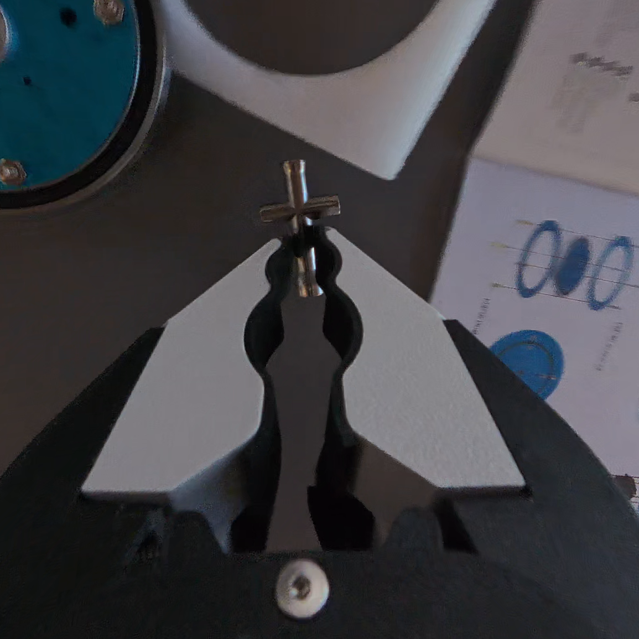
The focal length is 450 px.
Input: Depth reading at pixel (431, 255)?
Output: around 6.8 inches
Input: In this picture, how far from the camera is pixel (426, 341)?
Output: around 3.6 inches
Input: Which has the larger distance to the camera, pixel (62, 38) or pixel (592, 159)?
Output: pixel (592, 159)
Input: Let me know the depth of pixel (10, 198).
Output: around 4.7 inches
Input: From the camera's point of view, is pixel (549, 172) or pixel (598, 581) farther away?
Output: pixel (549, 172)
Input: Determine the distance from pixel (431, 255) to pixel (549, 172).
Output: around 2.1 inches
